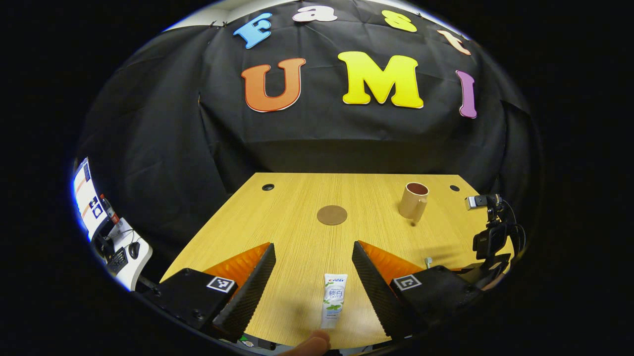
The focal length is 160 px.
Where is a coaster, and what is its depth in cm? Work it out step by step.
Location: (332, 215)
Edge pixels: (316, 215), (347, 215)
Size in pixels = 347 - 316 = 31 px
Actual size: about 8.1 cm
Depth = focal length * actual size / size in pixels = 160 * 8.1 / 31 = 41.8 cm
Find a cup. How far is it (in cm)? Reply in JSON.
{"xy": [413, 200], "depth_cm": 32.9}
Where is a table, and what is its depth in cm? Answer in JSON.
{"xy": [297, 198], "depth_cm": 49.3}
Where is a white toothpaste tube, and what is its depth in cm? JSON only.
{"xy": [334, 300], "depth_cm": 19.3}
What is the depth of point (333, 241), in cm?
32.8
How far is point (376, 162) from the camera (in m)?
0.59
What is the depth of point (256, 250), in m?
0.12
